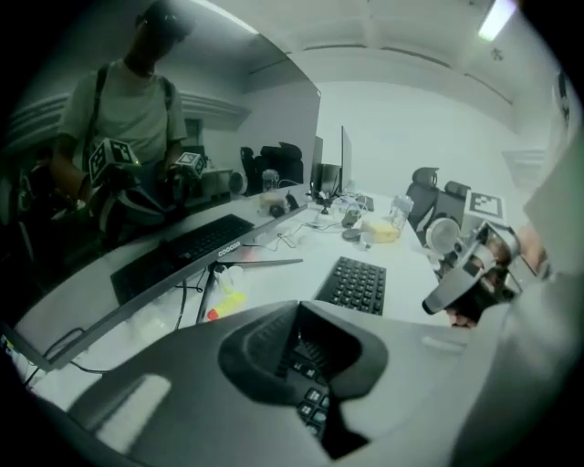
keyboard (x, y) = (356,284)
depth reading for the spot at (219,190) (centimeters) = 17
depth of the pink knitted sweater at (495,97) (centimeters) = Pink knitted sweater not found
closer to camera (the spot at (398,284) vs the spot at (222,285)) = spot at (222,285)
